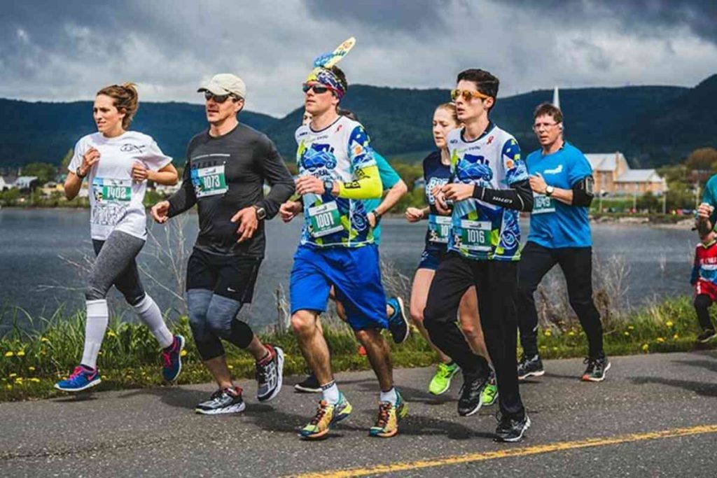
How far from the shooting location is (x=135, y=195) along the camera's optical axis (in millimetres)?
7930

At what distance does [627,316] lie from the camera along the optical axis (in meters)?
14.6

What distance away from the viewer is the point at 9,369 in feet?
29.1

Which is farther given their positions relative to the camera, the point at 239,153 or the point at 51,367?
the point at 51,367

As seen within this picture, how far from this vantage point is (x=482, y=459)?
6027mm

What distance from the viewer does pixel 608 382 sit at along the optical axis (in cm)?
905

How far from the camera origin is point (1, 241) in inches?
2418

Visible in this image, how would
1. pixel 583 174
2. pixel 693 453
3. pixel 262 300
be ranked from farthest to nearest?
pixel 262 300 > pixel 583 174 > pixel 693 453

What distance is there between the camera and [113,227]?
785cm

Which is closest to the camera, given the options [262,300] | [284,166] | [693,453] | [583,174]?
[693,453]

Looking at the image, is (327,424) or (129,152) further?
(129,152)

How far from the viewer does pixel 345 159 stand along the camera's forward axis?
6.61 meters

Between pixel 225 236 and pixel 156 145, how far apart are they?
1.24 meters

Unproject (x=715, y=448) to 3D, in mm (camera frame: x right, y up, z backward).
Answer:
(2056, -1204, -6379)

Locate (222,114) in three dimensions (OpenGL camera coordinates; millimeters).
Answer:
(-887, 812, -7227)

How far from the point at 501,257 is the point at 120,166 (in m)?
2.85

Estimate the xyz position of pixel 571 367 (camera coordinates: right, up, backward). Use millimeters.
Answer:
(1928, -1163, -10062)

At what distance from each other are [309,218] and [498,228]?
3.77 ft

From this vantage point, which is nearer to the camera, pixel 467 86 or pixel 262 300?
pixel 467 86

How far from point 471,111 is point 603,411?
237cm

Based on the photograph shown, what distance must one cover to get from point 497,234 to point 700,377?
138 inches

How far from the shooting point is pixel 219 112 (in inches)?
284

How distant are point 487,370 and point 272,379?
4.81 ft
